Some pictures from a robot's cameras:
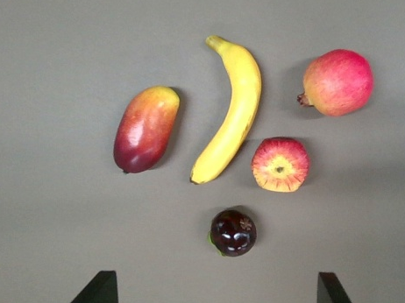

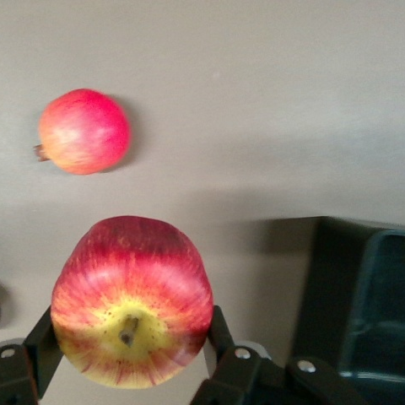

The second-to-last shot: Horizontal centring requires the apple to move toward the left.
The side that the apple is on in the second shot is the left.
